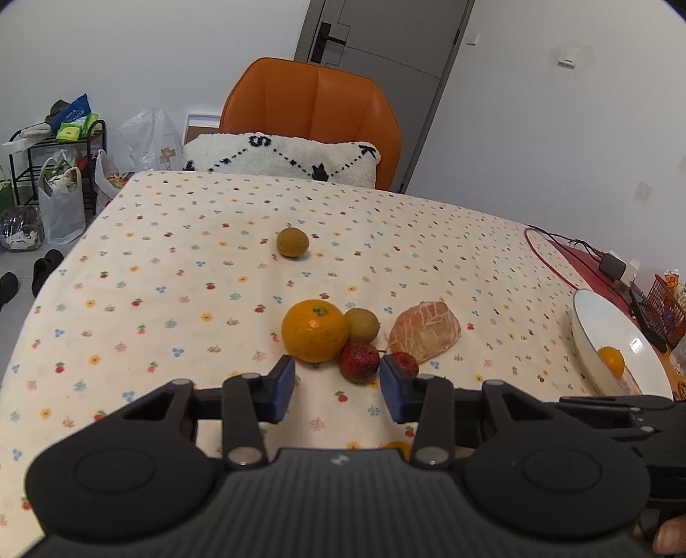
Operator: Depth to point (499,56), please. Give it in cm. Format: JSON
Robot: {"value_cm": 112.4}
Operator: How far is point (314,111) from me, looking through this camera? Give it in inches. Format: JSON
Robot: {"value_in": 29.8}
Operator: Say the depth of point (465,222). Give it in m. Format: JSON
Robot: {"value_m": 0.464}
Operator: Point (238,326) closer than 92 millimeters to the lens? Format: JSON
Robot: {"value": false}
